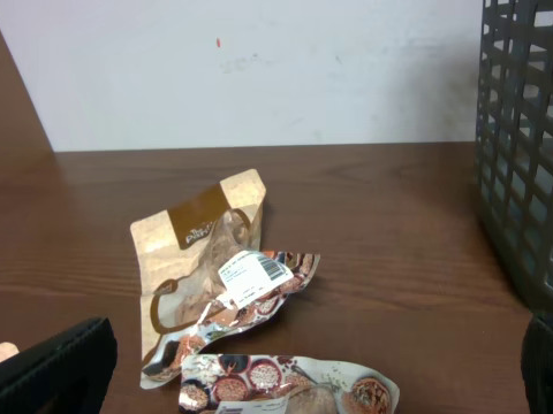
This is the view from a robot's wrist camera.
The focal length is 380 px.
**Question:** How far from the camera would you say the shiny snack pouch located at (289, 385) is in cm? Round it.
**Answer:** Approximately 23 cm.

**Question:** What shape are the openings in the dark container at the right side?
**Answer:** The openings are roughly rectangular.

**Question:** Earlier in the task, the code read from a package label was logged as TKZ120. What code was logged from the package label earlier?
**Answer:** The logged code was TKZ120.

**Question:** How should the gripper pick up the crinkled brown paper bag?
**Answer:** Pinch a raised fold gently.

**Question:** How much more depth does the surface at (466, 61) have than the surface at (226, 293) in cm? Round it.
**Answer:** Approximately 22 cm.

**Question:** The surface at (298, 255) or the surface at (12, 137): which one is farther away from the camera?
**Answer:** The surface at (12, 137).

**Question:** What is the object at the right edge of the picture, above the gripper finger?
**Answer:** It is a dark plastic basket with a grid of holes.

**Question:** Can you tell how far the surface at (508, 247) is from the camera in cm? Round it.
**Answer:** Approximately 30 cm.

